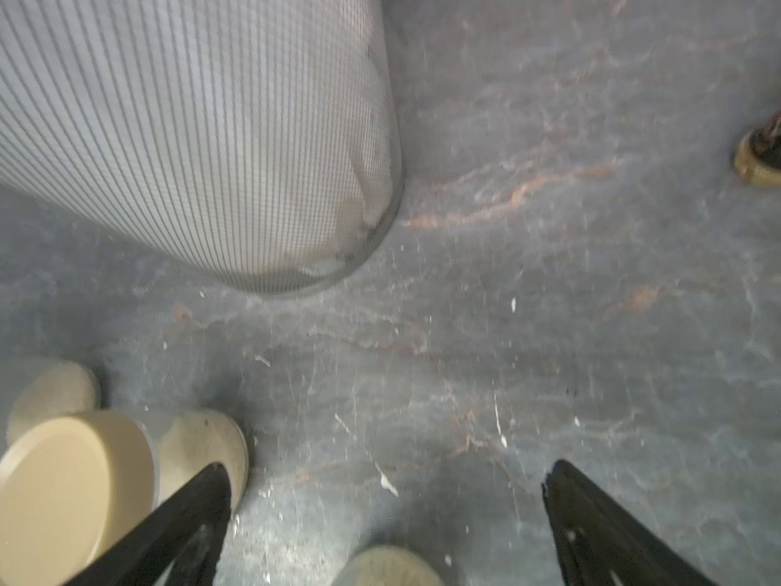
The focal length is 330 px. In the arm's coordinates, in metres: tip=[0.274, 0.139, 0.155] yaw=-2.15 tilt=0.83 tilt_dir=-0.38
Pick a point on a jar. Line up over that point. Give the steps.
Jar: at (63, 491)
Going straight down, the gripper lands at: (435, 443)
Gap right in the picture: about -0.168 m
Gap up in the picture: about -0.017 m
Picture right, in the arm's axes = (cos(yaw), sin(yaw)) = (cos(-2.15), sin(-2.15)) = (-0.547, -0.837)
Picture up, in the arm's axes = (-sin(yaw), cos(yaw)) = (0.837, -0.547)
Move = gap right * picture right + gap up * picture up = -0.168 * (-0.547, -0.837) + (-0.017) * (0.837, -0.547) = (0.078, 0.150) m
New position = tip + move = (0.274, 0.139) + (0.078, 0.150) = (0.352, 0.289) m
Distance to move = sqrt(0.078^2 + 0.150^2) = 0.169 m
Lined up to begin with (within 0.02 m)? 0.169 >= 0.02, so no
